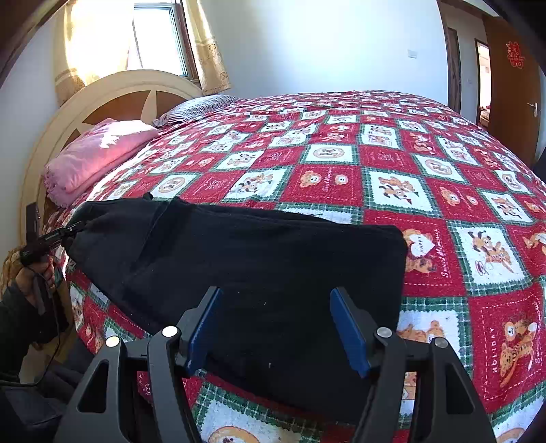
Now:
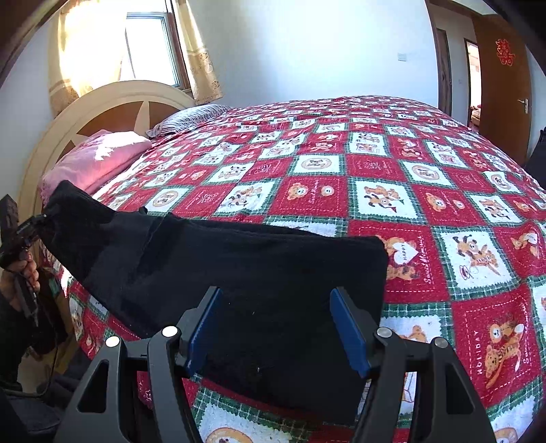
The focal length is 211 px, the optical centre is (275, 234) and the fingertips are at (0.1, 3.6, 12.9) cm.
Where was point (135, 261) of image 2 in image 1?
[138, 251]
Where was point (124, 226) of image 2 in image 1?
[127, 215]
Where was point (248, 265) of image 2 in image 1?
[256, 255]
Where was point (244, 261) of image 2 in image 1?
[251, 251]
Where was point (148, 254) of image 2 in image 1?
[151, 244]
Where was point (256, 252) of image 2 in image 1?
[266, 240]
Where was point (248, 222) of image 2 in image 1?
[259, 208]
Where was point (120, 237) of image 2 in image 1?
[123, 225]
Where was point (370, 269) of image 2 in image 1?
[389, 259]
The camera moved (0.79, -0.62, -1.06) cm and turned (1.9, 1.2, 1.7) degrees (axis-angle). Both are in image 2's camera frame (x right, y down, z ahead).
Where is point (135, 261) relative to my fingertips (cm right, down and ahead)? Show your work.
Match in image 1: (138, 251)
Lens distortion: too large to triangulate
Depth by eye ~ 21.2 cm
Right of the camera ~ -16.9 cm
Down from the camera ~ 3.3 cm
From the fingertips = (right, down, depth) - fingertips = (-16.9, 3.3, 21.2) - (0.1, 3.6, 12.9) = (-17.0, -0.3, 8.3) cm
Between the fingers? no
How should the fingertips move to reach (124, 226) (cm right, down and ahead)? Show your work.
Match in image 1: (127, 215)
Lens distortion: too large to triangulate
Depth by eye ~ 25.4 cm
Right of the camera ~ -22.5 cm
Down from the camera ~ -1.2 cm
From the fingertips = (right, down, depth) - fingertips = (-22.5, -1.2, 25.4) - (0.1, 3.6, 12.9) = (-22.6, -4.8, 12.5) cm
Between the fingers? no
